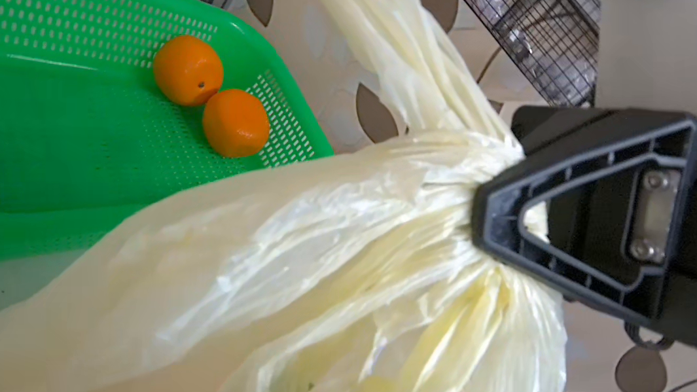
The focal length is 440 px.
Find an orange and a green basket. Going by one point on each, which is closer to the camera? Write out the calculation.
Orange: pixel (186, 59), depth: about 49.1 cm
Green basket: pixel (12, 130), depth: about 37.4 cm
Compare the depths: 37.4 < 49.1
Answer: green basket
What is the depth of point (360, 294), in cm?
11.1
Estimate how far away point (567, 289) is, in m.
0.14
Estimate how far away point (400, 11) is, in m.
0.12
